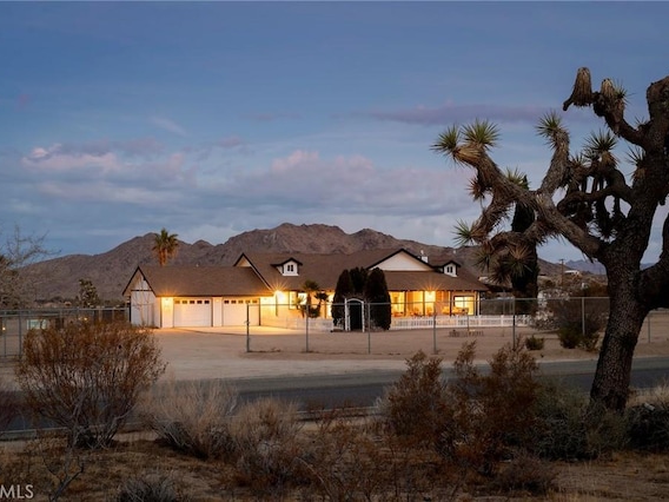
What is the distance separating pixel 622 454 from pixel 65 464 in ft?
24.9

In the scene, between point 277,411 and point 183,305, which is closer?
point 277,411

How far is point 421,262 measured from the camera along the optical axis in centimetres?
6644

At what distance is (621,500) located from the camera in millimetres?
9655

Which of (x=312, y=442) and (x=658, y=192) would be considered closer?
(x=312, y=442)

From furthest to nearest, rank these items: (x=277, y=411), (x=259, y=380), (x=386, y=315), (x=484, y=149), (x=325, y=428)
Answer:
(x=386, y=315)
(x=259, y=380)
(x=484, y=149)
(x=277, y=411)
(x=325, y=428)

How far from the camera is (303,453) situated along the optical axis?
10.3 metres

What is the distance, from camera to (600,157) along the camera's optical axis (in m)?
17.0

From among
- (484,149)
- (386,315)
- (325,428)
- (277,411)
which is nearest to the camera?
(325,428)

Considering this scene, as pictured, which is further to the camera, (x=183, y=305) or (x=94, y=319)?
(x=183, y=305)

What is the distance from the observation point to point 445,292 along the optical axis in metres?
63.9

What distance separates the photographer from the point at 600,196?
50.9 ft

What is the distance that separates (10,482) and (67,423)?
88.4 inches

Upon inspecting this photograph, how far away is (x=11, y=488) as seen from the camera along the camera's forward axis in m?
9.36

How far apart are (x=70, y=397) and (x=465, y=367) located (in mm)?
5218

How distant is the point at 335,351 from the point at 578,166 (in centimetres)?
2247

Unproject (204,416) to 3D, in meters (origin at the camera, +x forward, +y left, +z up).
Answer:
(12.51, 1.82, -2.32)

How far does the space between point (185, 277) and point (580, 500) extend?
182 ft

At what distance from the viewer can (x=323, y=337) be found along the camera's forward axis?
157ft

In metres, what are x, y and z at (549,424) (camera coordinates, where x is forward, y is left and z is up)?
(12.62, -3.05, -2.46)

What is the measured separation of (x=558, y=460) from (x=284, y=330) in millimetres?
44190

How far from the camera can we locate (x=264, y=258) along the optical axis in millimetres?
68748

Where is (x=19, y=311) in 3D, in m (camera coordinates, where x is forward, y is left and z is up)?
(30.05, 10.56, -2.03)
